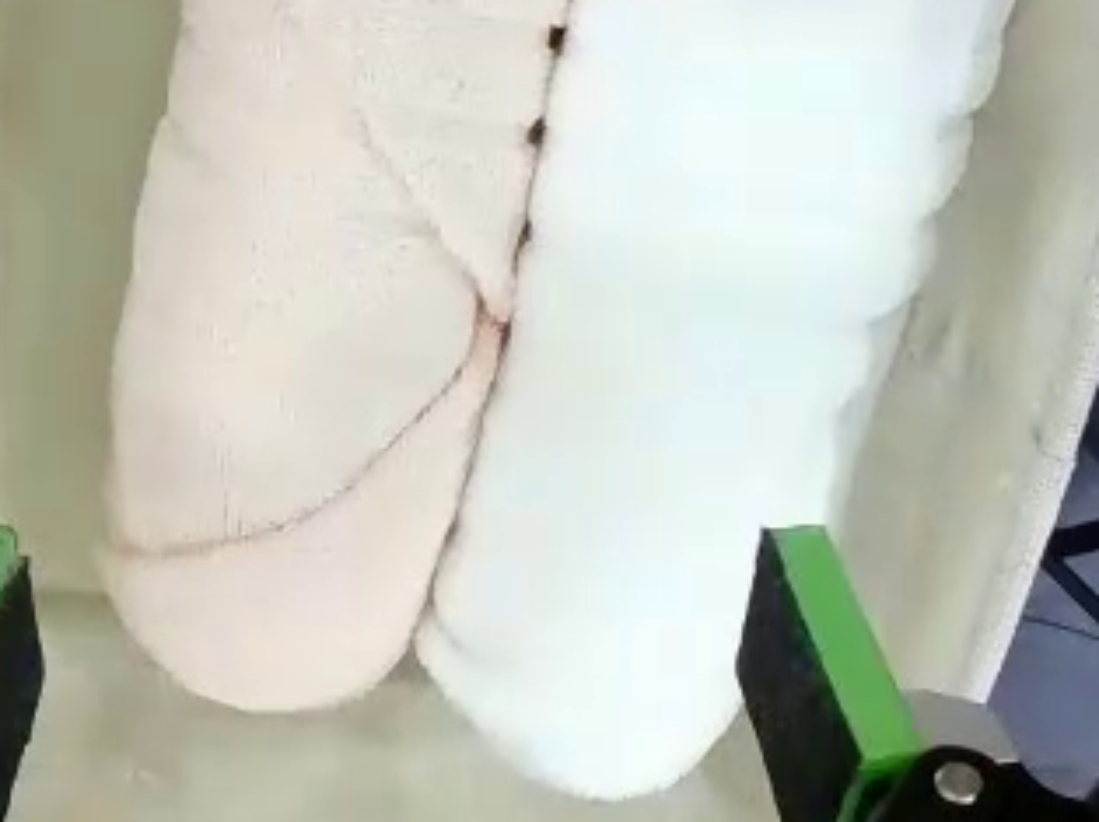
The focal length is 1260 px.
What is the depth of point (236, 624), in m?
0.26
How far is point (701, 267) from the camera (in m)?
0.22
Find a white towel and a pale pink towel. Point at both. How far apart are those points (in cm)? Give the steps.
White towel: pixel (743, 267), depth: about 22.0 cm
Pale pink towel: pixel (344, 162), depth: about 21.5 cm
Difference in the image plane: about 7.3 cm
Depth difference = 22.0 - 21.5 = 0.5 cm
Total distance = sqrt(difference in the image plane^2 + depth difference^2) = sqrt(7.3^2 + 0.5^2) = 7.3 cm
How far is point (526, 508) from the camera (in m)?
0.25
